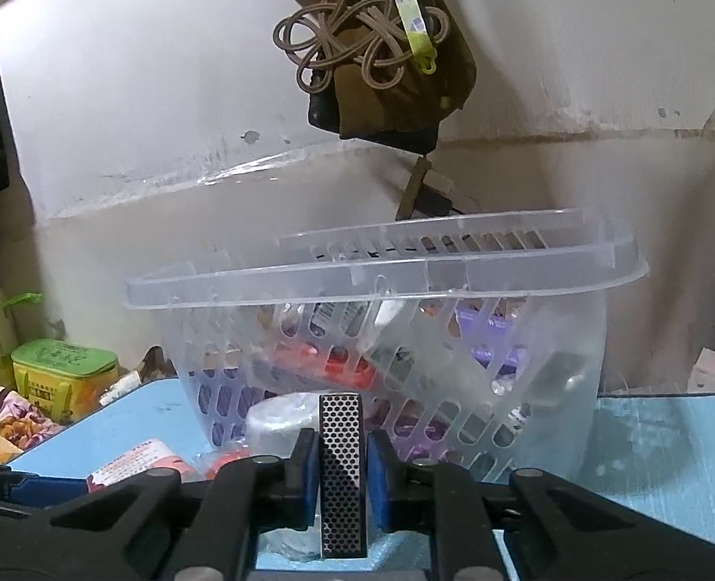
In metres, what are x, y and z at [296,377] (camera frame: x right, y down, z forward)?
(-0.031, 0.043, 0.235)

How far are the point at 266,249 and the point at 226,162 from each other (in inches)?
24.93

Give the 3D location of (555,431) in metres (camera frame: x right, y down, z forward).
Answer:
(0.088, 0.061, 0.191)

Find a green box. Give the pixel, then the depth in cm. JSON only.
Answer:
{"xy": [61, 372], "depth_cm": 90.5}

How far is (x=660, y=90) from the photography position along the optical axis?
2.747ft

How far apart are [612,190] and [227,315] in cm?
92.4

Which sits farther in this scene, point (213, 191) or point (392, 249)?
point (213, 191)

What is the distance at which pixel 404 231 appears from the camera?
1.214ft

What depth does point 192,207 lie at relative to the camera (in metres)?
0.978

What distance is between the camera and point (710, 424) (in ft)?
0.748

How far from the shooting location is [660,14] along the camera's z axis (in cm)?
79.6

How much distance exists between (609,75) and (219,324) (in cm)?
99.1

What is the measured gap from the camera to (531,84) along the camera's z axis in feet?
2.867

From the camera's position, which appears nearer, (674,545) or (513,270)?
(674,545)

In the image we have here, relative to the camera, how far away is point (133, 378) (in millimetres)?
999

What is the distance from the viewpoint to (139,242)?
1.002 m

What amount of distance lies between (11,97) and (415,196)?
108.1 centimetres

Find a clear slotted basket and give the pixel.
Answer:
(387,347)

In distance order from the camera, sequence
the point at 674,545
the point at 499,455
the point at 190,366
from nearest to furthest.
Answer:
the point at 674,545, the point at 499,455, the point at 190,366
